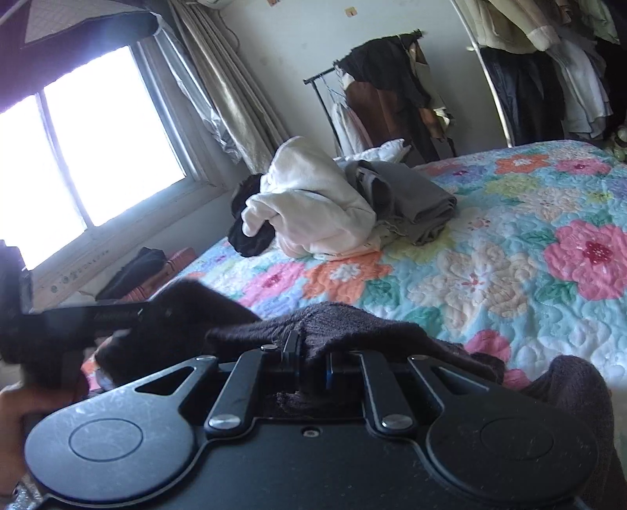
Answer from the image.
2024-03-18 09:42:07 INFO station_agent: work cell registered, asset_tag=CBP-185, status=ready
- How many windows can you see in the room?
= One window.
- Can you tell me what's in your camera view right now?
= I see a bedroom with a bright window, a bed under a flowered quilt with a pile of clothes on it, clothes hanging on racks behind, and a black gripper holding dark cloth in the foreground.
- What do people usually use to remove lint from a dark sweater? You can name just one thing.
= A lint roller.
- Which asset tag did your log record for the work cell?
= CBP-185
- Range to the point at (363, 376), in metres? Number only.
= 0.084
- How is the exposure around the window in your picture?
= The window is overexposed to plain white.
